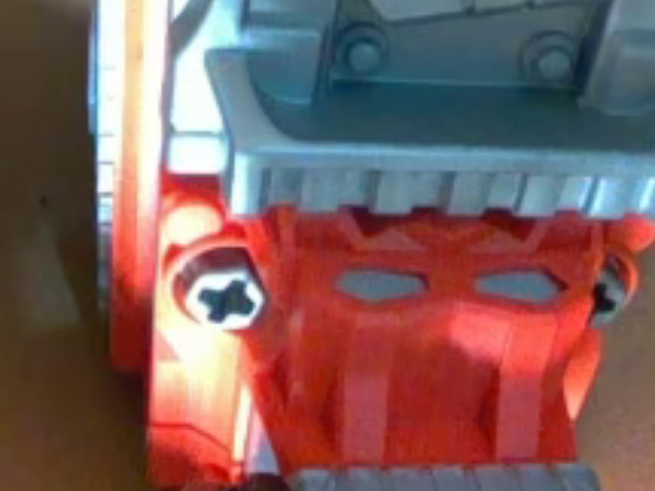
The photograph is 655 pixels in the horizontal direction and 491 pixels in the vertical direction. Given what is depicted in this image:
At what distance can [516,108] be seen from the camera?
10.4 centimetres

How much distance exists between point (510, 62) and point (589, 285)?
2.6 cm

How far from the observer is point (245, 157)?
9.6 cm

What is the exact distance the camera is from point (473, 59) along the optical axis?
104mm

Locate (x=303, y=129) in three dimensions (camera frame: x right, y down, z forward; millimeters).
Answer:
(-3, -12, 98)

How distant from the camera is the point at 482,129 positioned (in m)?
0.10

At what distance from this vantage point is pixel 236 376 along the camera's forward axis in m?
0.12

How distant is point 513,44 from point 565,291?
0.091 ft

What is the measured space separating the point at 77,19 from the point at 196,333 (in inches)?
2.41

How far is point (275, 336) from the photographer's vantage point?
0.11 metres

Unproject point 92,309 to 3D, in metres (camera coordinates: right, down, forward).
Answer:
(-0.039, 0.011, 0.162)

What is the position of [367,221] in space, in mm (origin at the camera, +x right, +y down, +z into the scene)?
(4, -3, 107)

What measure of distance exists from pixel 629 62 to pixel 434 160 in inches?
0.89

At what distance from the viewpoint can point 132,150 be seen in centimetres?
11.6

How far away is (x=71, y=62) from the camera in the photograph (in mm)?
155

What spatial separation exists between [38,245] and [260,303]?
6.8 cm

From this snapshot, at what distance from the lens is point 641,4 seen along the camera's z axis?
0.10 meters
